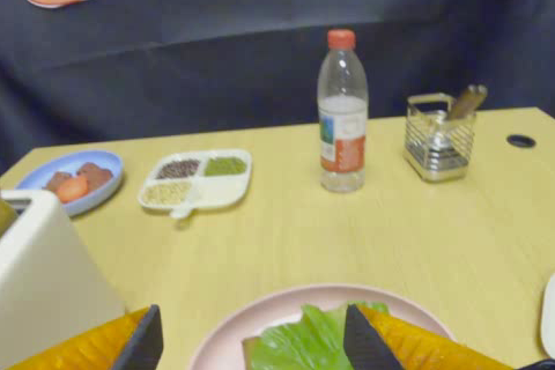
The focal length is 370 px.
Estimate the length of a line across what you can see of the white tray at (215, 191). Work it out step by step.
Physical size ~ 16.8 cm
Opposite edges: (141, 188), (249, 179)
Size in the image = sqrt((249 - 141)**2 + (188 - 179)**2) = 108 px
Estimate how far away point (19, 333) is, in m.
0.17
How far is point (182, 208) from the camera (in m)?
0.49
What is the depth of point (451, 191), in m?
0.47
